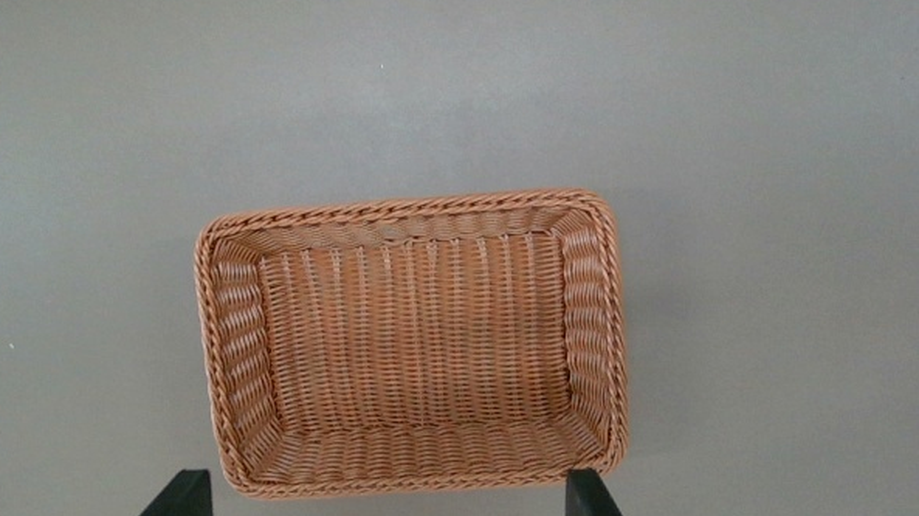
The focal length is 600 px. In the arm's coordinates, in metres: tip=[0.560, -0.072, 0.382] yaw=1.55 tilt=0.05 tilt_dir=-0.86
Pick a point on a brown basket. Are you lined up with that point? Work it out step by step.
Brown basket: pixel (428, 343)
Spot straight below the gripper: (433, 273)
Error right in the image: about -0.006 m
Error up in the image: about -0.063 m
Image right, in the arm's axes = (cos(yaw), sin(yaw)) = (cos(1.55), sin(1.55)) = (0.021, 1.000)
Image up, in the arm's axes = (-sin(yaw), cos(yaw)) = (-1.000, 0.021)
Move = error right * image right + error up * image up = -0.006 * (0.021, 1.000) + (-0.063) * (-1.000, 0.021) = (0.063, -0.007) m
New position = tip + move = (0.560, -0.072) + (0.063, -0.007) = (0.623, -0.079) m
Distance to move = sqrt(0.063^2 + (-0.007)^2) = 0.063 m
Lined up (within 0.02 m)? 0.063 >= 0.02, so no
